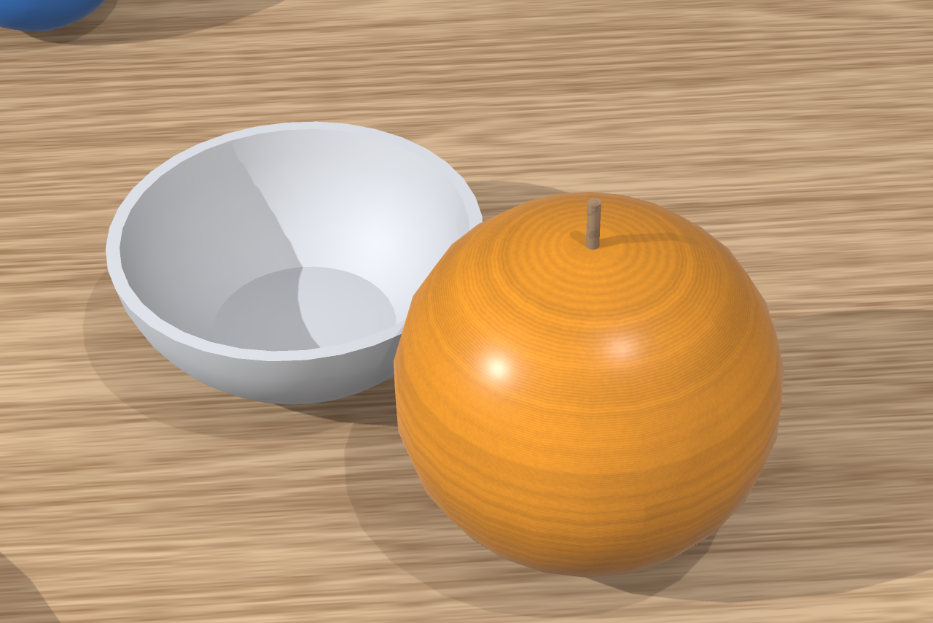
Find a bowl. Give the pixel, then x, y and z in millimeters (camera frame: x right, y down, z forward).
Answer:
(286,255), at (-43, -13, 444)

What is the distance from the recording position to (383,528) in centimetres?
38.7

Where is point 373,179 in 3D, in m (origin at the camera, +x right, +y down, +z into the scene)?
(-0.022, -0.031, 0.440)

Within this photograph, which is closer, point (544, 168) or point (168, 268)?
point (168, 268)

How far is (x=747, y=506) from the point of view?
39.0 centimetres

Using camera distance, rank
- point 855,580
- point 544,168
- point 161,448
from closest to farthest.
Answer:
point 855,580 < point 161,448 < point 544,168

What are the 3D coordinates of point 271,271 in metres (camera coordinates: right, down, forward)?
(-0.046, -0.010, 0.442)

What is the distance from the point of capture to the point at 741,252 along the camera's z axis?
1.481ft

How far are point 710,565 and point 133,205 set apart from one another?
150 millimetres

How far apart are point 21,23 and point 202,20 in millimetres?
52

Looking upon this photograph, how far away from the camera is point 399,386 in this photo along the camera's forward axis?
0.357m

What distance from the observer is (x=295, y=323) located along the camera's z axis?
0.428 m

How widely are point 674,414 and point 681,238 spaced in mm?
37

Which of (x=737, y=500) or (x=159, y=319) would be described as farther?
(x=159, y=319)

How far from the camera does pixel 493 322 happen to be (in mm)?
338

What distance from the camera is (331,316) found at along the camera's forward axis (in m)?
0.430

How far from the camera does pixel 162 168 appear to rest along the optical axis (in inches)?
16.82

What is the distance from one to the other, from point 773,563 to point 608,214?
8.2 centimetres
